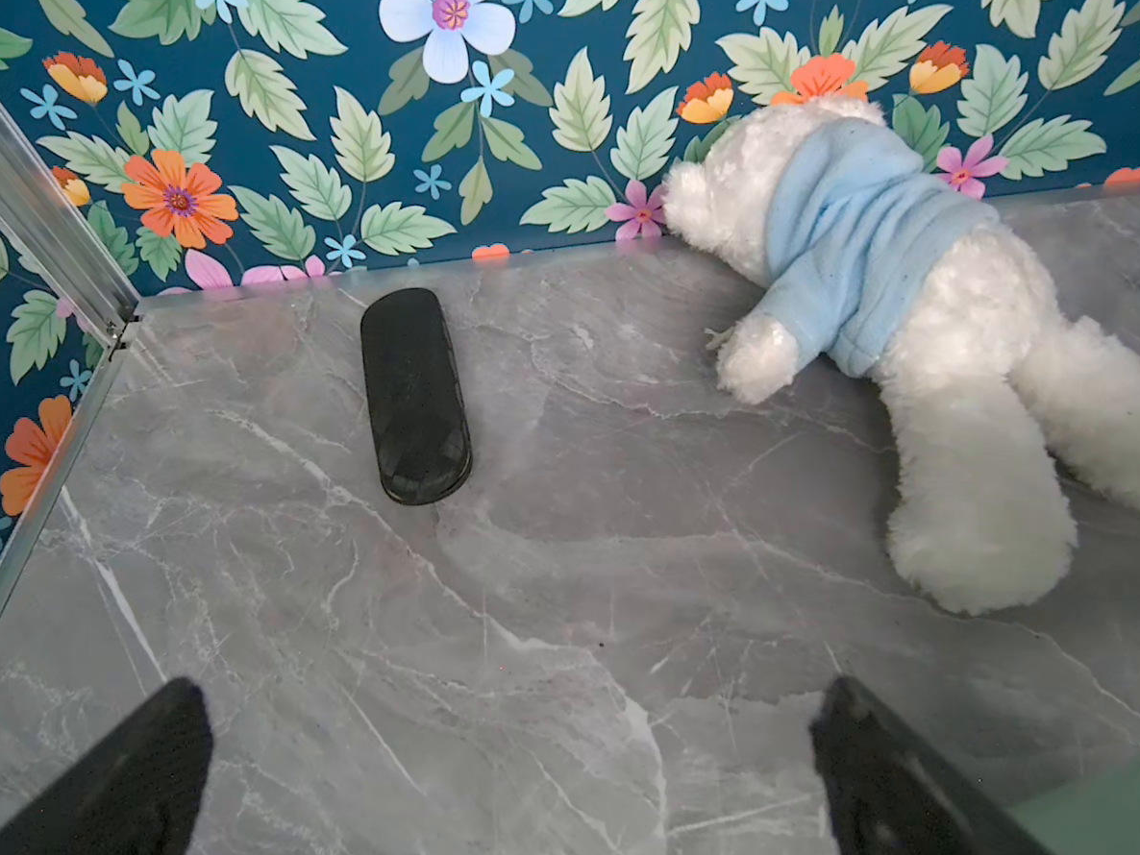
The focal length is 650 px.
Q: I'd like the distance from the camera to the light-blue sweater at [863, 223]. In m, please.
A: Seen from the camera, the light-blue sweater at [863, 223] lies at a depth of 0.351 metres.
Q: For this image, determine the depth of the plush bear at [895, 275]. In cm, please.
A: The plush bear at [895, 275] lies at roughly 33.5 centimetres from the camera.
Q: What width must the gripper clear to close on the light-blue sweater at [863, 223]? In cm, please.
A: For the light-blue sweater at [863, 223], the width is 11.7 centimetres.
